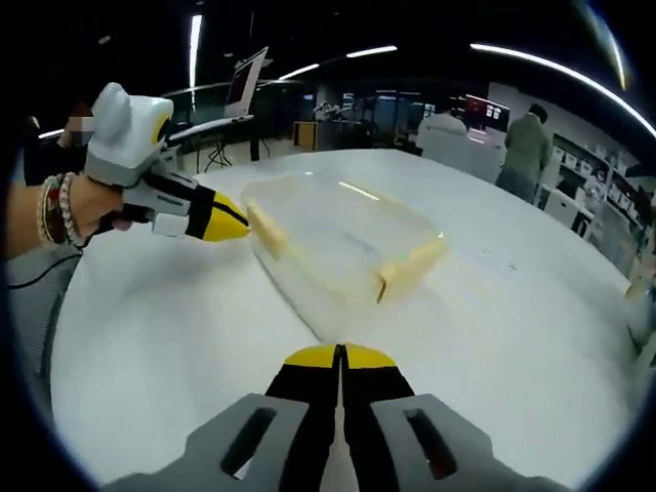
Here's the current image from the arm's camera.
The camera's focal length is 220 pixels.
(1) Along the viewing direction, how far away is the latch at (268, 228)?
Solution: 13.9 cm
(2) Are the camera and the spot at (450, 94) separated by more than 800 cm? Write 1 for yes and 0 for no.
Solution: 0
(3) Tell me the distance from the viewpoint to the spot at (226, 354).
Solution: 13.1 cm
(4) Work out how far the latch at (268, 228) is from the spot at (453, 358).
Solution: 16.8 cm
